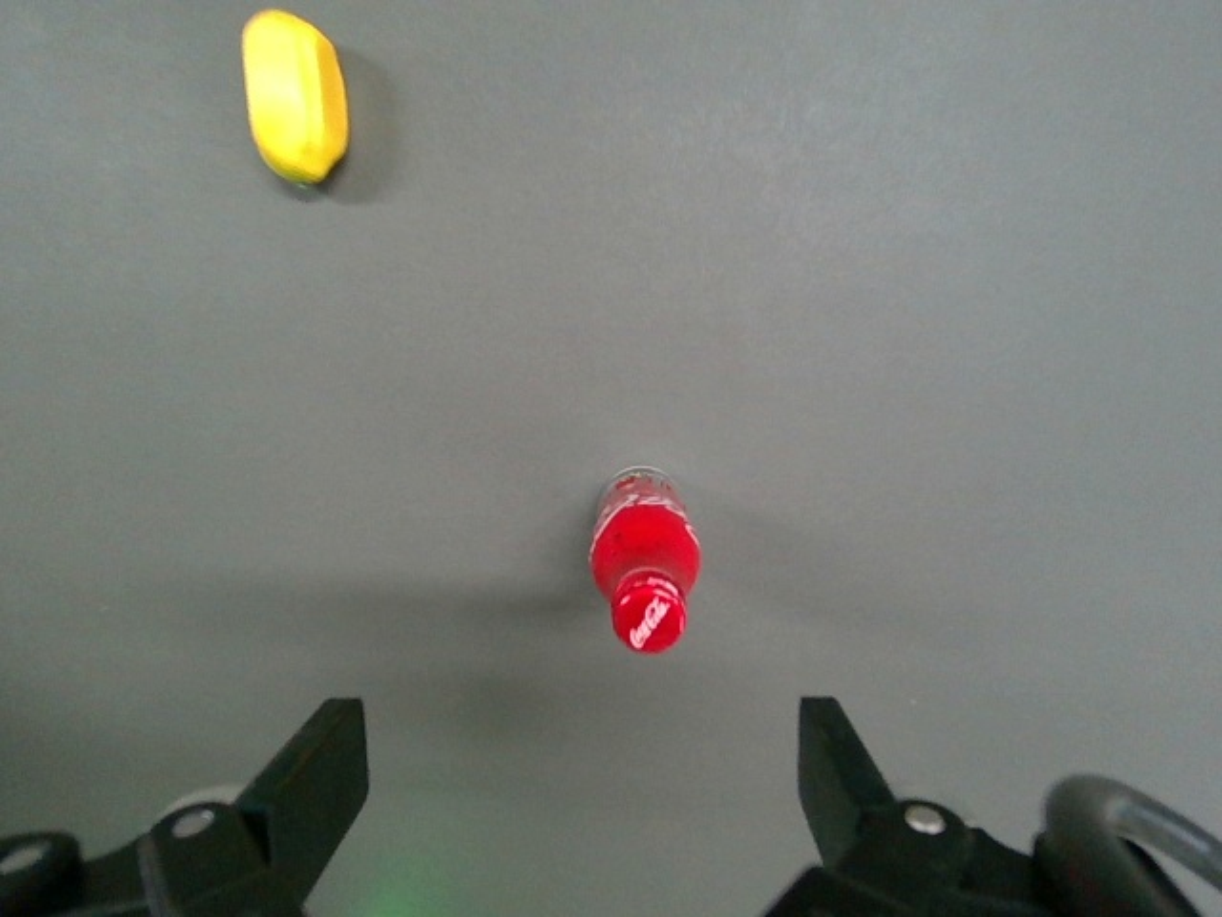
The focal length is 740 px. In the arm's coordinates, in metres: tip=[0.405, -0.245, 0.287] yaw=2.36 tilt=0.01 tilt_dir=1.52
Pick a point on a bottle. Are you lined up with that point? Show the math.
Bottle: pixel (642, 549)
Where the gripper would land: (597, 513)
Offset right in the image ≈ 0.019 m
Offset up in the image ≈ -0.004 m
Image right, in the arm's axes = (cos(yaw), sin(yaw)) = (cos(2.36), sin(2.36)) = (-0.710, 0.704)
Image up, in the arm's axes = (-sin(yaw), cos(yaw)) = (-0.704, -0.710)
Move = offset right · image right + offset up · image up = 0.019 · (-0.710, 0.704) + (-0.004) · (-0.704, -0.710) = (-0.011, 0.016) m
Goal = tip + move = (0.405, -0.245) + (-0.011, 0.016) = (0.394, -0.229) m
Distance to move = √((-0.011)² + 0.016²) = 0.019 m
Lined up (within 0.02 m)? 0.019 < 0.02, so yes
